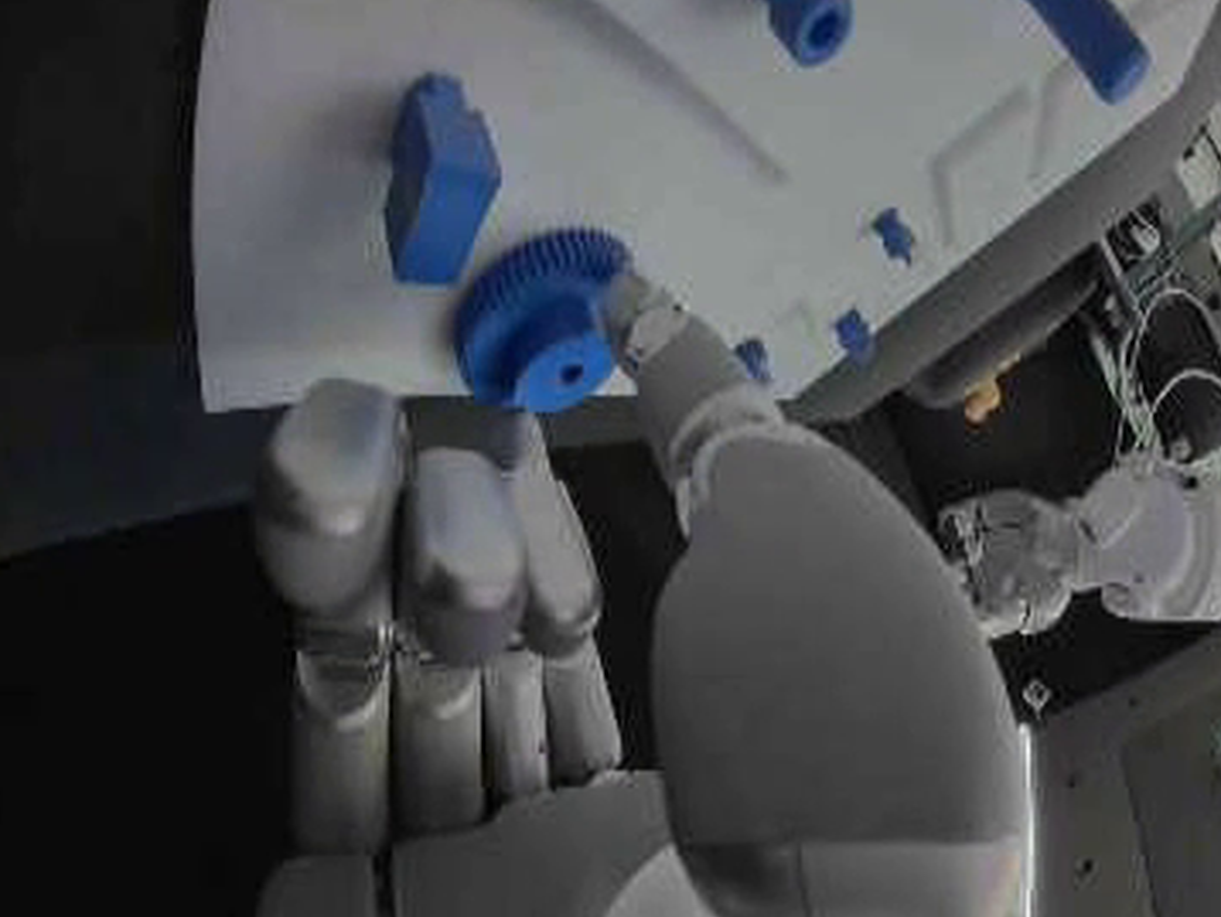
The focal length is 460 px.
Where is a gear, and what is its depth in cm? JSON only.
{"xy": [540, 322], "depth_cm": 11.8}
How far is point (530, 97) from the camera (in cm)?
7.5
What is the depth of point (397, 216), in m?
0.07
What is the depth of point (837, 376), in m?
0.41
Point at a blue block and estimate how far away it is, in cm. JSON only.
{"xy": [441, 175], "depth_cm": 5.7}
